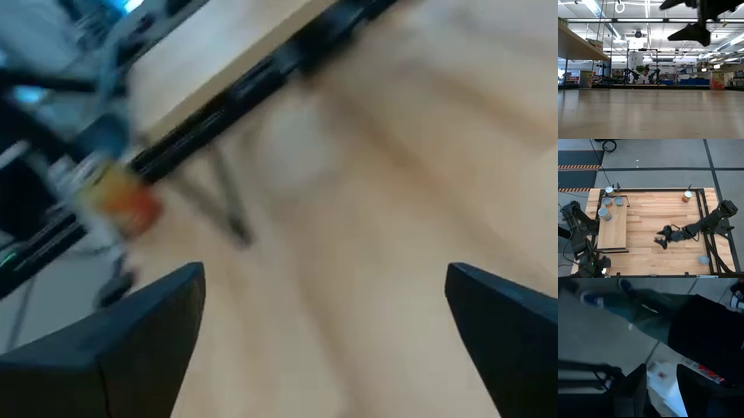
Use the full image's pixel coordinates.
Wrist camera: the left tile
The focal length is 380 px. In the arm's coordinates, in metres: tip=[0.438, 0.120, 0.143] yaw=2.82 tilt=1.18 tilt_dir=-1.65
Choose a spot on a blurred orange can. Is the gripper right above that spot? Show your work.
Blurred orange can: pixel (114, 197)
Where the gripper would land: (459, 408)
Error right in the picture ≈ -0.308 m
Error up in the picture ≈ 0.256 m
Picture right, in the arm's axes = (cos(yaw), sin(yaw)) = (cos(2.82), sin(2.82)) = (-0.949, 0.316)
Picture up, in the arm's axes = (-sin(yaw), cos(yaw)) = (-0.316, -0.949)
Move = error right · picture right + error up · picture up = -0.308 · (-0.949, 0.316) + 0.256 · (-0.316, -0.949) = (0.211, -0.340) m
New position = tip + move = (0.438, 0.120) + (0.211, -0.340) = (0.649, -0.220) m
Distance to move = √(0.211² + (-0.340)²) = 0.400 m
Lined up (within 0.02 m)? 0.400 ≥ 0.02, so no
